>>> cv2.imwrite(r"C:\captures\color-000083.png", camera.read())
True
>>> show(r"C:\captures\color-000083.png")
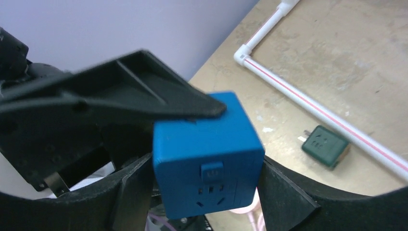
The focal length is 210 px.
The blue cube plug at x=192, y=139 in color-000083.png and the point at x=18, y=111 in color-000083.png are 9 centimetres apart.
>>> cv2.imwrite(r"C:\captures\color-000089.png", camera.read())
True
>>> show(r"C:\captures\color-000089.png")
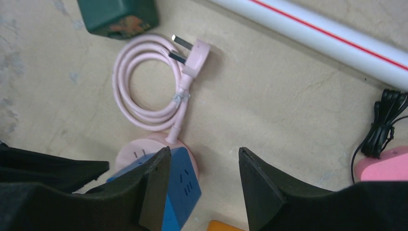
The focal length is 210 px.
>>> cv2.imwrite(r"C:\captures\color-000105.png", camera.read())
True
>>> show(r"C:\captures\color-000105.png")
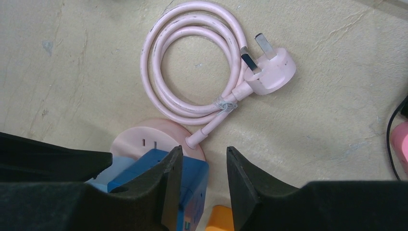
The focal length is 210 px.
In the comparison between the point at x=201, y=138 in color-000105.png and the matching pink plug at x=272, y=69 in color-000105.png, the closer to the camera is the matching pink plug at x=272, y=69 in color-000105.png.
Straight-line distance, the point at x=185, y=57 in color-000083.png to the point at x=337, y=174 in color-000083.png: 52 centimetres.
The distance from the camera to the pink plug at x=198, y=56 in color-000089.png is 19 centimetres.
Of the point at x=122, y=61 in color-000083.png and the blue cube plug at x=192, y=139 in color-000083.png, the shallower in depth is the blue cube plug at x=192, y=139 in color-000083.png.
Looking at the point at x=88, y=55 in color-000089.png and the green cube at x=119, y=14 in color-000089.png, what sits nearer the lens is the green cube at x=119, y=14 in color-000089.png.
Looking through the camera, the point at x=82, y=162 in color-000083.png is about 16 centimetres away.
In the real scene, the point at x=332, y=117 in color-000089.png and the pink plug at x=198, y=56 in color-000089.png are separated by 14 centimetres, point to point.
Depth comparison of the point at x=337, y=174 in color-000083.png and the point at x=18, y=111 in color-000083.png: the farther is the point at x=337, y=174 in color-000083.png.
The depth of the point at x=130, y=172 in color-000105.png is 16 centimetres.
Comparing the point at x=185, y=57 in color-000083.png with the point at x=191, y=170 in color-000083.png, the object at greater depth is the point at x=185, y=57 in color-000083.png.
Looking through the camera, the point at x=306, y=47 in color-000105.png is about 17 centimetres away.
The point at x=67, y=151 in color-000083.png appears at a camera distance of 14 centimetres.
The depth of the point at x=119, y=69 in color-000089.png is 26 centimetres.
